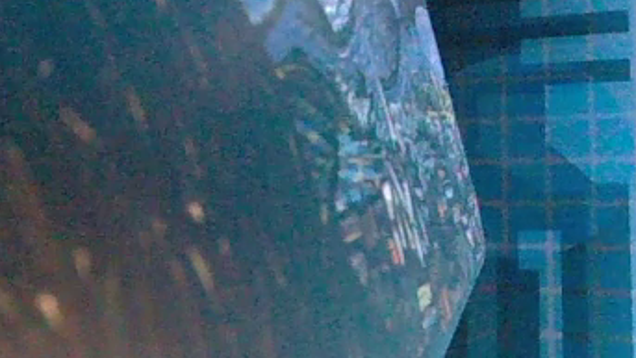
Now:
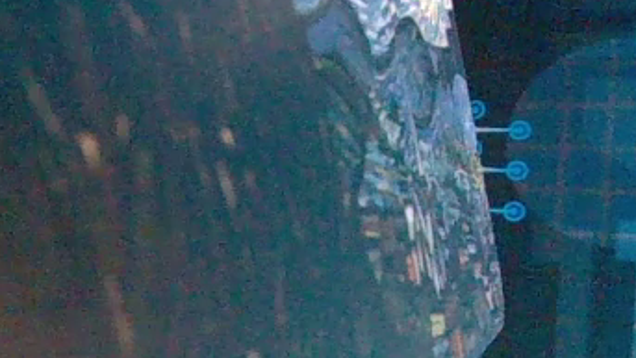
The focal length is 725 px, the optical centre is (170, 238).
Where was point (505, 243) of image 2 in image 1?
hidden
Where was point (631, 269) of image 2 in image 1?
[534, 279]
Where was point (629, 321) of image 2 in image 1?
[536, 330]
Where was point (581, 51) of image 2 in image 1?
[472, 68]
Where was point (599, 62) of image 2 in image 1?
[490, 78]
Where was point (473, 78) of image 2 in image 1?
hidden
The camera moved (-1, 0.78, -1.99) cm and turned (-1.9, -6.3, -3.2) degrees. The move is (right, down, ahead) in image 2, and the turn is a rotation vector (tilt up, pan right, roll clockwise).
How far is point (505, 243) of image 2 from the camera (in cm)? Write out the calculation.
In image 1: hidden, so can't triangulate
Estimated depth ~ 63.7 cm
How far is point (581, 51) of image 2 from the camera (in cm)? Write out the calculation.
In image 1: (472, 68)
Lens distortion: small
With the camera's turn undone = (472, 68) rotated by (1.9, 6.3, 3.2) degrees = (584, 53)
Parallax in x = 584 - 581 = 3 px, too small to triangulate
Estimated depth ~ 63.0 cm
